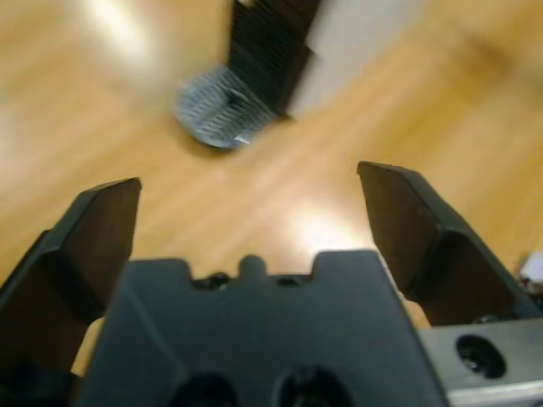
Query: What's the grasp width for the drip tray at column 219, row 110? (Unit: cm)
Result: 8.9 cm
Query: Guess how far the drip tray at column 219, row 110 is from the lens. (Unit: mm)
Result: 286 mm
